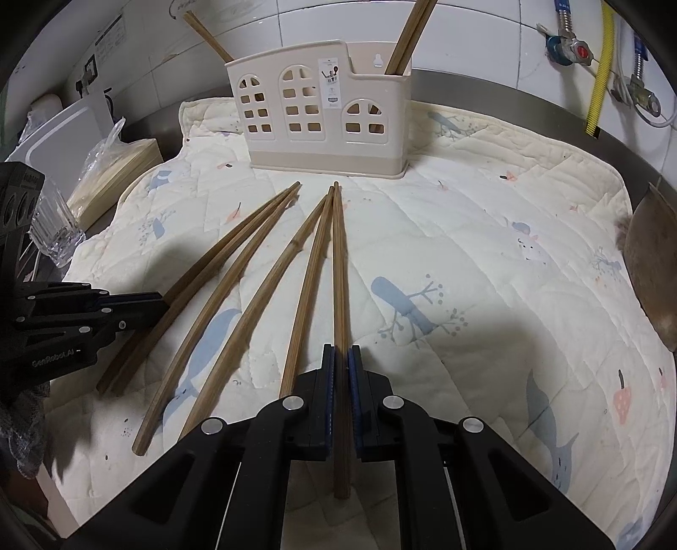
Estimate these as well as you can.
How far back from the lens is the spot at pixel (x=519, y=125)?
[a] 22 cm
[b] 72 cm
[c] 40 cm
[a] 22 cm
From the camera, how far is the spot at pixel (x=412, y=188)?
[a] 34 cm
[b] 16 cm
[c] 11 cm
[d] 23 cm
[d] 23 cm
Depth order question: does the spot at pixel (x=141, y=357) come after the spot at pixel (x=502, y=147) going away from the camera?
[a] Yes
[b] No
[b] No
Let me know the depth of the spot at pixel (x=483, y=221).
[a] 4 cm
[b] 19 cm
[c] 9 cm
[d] 2 cm
[b] 19 cm
At what distance from the camera does the spot at pixel (x=272, y=246) appear?
[a] 9 cm
[b] 19 cm
[c] 5 cm
[d] 2 cm
[b] 19 cm
